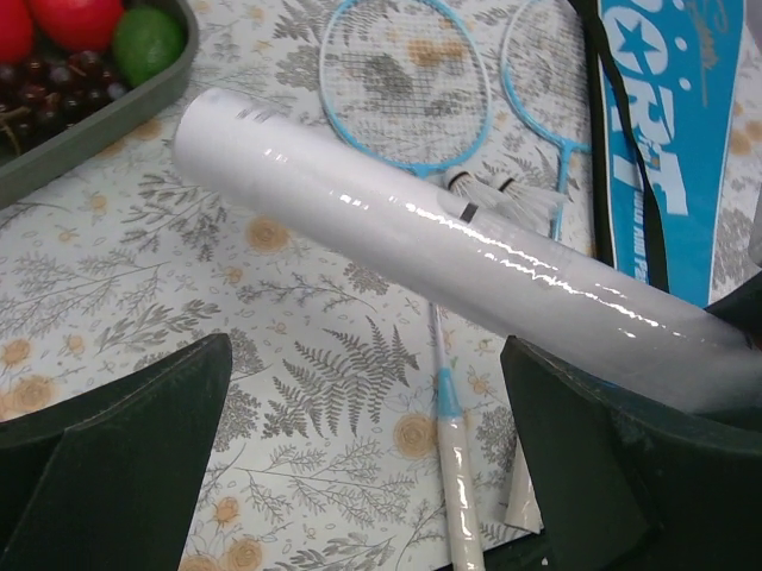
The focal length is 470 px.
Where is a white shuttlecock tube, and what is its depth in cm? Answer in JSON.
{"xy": [519, 284], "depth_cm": 25.1}
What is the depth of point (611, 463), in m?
0.084
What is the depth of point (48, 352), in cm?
39.3
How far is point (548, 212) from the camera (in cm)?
49.2
